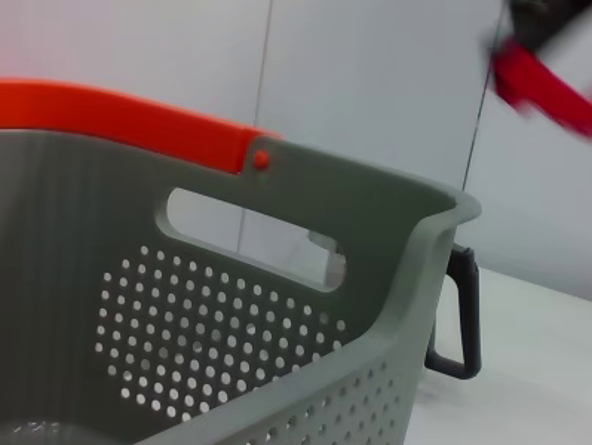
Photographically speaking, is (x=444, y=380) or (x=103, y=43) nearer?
(x=103, y=43)

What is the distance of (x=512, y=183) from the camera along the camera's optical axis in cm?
97.6

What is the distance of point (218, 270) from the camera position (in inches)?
17.79

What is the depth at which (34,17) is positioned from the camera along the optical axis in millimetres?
478

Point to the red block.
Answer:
(564,95)

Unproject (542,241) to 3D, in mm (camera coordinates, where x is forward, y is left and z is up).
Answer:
(971, -267, -20)

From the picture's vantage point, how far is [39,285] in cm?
48.4

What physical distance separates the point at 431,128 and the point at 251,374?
508 millimetres

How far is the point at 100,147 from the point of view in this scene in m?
0.474

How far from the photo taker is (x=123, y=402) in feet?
1.605

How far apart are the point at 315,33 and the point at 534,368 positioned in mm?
316

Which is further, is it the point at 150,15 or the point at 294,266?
the point at 294,266

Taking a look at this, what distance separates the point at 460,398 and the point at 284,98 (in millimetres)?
256

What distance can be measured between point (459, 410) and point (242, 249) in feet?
0.660

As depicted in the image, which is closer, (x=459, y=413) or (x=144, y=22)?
(x=144, y=22)

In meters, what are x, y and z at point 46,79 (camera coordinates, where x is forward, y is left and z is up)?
(0.493, 0.131, 0.075)

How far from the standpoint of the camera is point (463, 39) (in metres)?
0.901

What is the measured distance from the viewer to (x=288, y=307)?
0.430 m
